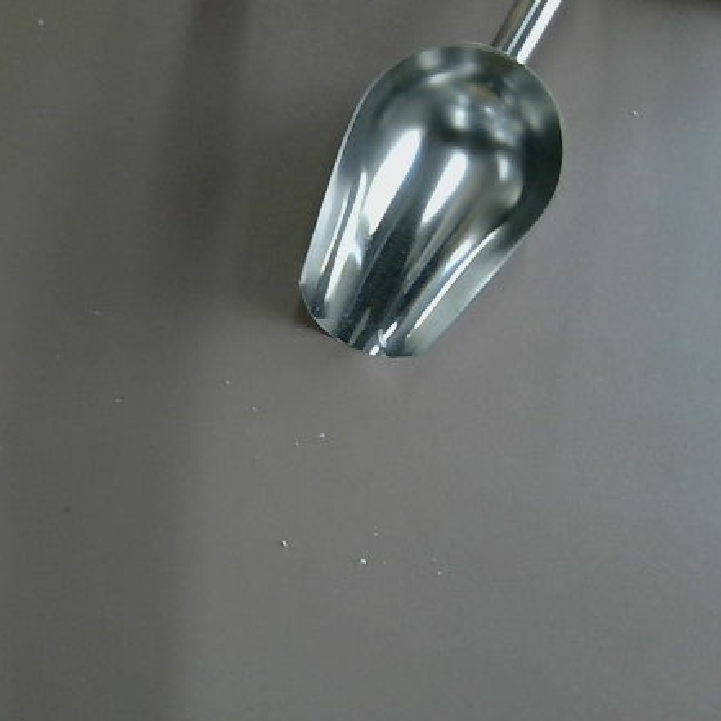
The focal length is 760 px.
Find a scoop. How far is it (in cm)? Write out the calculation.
Pixel: (445, 174)
Endpoints: (360, 101), (559, 172)
Size in pixels = √((559 - 360)² + (172 - 101)²) = 211 px
Actual size ≈ 9.5 cm
Depth = focal length · actual size / size in pixels = 760 · 9.5 / 211 = 34.2 cm
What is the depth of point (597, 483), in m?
0.38
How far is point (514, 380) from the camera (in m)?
0.38
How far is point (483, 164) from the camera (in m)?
0.35
